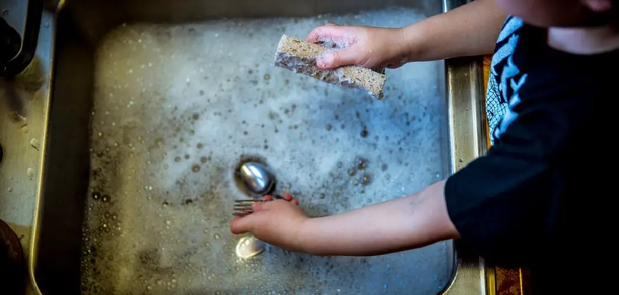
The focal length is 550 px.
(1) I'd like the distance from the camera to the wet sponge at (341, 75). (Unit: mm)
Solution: approx. 573 millimetres
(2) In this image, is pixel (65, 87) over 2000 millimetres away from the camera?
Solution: no
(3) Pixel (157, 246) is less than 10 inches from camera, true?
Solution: no
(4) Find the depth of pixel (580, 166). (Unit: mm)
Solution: approx. 414 millimetres
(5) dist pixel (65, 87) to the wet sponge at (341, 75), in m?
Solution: approx. 0.329 metres
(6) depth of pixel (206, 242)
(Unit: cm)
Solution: approx. 65.8 centimetres
